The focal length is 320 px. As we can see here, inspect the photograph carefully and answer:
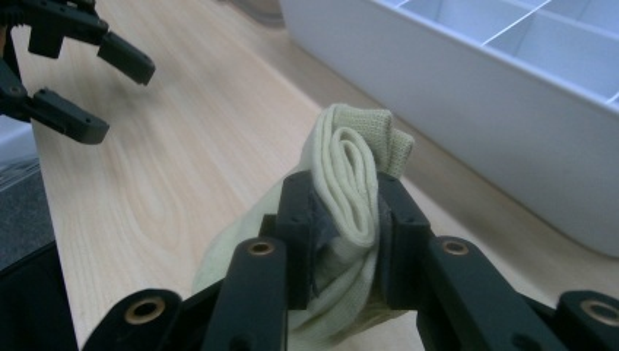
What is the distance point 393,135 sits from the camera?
0.101m

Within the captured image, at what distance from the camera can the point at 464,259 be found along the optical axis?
6.2 cm

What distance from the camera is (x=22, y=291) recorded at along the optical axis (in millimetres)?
277

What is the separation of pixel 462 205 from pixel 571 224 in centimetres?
5.0

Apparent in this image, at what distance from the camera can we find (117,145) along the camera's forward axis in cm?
24.5

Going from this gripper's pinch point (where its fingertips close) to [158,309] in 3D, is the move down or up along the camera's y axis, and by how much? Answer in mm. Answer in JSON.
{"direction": "down", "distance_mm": 17}

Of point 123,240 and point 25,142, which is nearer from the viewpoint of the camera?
point 123,240

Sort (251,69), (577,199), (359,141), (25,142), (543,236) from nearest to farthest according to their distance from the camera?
(359,141), (577,199), (543,236), (251,69), (25,142)

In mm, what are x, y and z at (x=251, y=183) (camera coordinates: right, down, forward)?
(-37, 5, 209)

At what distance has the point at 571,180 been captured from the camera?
0.142 metres

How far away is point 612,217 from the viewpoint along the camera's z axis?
137 millimetres

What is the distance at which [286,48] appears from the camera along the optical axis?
0.948ft

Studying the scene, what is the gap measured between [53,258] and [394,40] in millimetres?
359

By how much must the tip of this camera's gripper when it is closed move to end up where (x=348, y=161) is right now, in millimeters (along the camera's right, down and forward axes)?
(2, -10, -21)

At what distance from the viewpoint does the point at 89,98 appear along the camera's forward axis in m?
0.283

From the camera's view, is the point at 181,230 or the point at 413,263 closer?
the point at 413,263

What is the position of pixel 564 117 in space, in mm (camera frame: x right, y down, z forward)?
(103, -23, 127)

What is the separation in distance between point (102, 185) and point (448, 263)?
0.238 metres

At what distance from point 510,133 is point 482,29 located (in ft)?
0.301

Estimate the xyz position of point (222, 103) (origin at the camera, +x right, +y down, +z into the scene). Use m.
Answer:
(-0.070, -0.058, 0.257)

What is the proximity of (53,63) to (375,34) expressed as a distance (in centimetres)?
33.1

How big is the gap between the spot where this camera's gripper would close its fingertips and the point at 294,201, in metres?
0.037

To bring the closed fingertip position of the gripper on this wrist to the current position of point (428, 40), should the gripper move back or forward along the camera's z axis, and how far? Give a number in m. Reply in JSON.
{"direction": "forward", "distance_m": 0.048}

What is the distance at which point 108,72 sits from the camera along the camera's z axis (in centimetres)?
30.3

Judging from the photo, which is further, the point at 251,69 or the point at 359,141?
the point at 251,69

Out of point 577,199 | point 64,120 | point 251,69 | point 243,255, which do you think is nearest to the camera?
point 243,255

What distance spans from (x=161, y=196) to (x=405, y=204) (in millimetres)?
182
